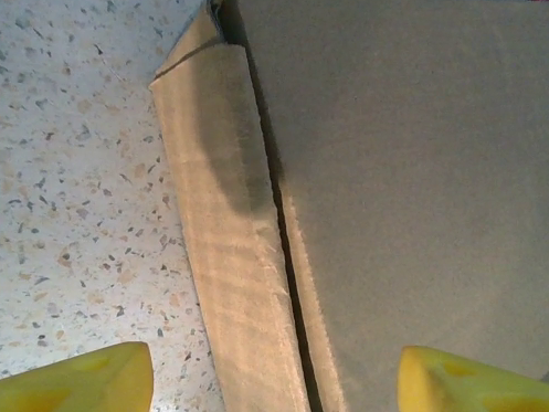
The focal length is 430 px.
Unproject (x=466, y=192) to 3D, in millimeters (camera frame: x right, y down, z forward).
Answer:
(73, -5, 163)

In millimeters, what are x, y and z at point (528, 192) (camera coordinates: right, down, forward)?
(113, -6, 191)

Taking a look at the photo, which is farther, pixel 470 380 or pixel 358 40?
pixel 358 40

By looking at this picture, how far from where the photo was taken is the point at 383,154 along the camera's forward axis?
0.14 meters

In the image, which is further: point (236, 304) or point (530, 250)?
point (530, 250)

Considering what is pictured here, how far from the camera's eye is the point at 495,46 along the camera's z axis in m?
0.18

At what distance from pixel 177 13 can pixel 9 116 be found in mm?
67

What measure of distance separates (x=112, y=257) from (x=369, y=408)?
92 mm

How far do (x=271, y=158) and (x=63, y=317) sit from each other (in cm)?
8.1

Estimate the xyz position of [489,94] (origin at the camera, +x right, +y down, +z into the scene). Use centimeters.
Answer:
(8.9, -4.6, 17.8)

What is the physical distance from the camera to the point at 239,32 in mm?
111

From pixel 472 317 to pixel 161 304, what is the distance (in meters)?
0.11

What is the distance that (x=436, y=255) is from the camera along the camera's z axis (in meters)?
0.15

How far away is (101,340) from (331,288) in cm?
7.7

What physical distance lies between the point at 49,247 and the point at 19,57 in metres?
0.06

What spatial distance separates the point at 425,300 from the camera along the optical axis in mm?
144

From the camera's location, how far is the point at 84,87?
13.3cm

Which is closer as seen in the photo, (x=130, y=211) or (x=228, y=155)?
(x=228, y=155)

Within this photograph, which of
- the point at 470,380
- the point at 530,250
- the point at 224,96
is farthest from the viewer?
the point at 530,250

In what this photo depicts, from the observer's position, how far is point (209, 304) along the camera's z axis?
15.1 cm

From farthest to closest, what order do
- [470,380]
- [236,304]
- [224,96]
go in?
[236,304]
[224,96]
[470,380]

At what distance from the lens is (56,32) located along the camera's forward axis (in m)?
0.13

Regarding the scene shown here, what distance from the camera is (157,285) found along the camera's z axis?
14.9 centimetres
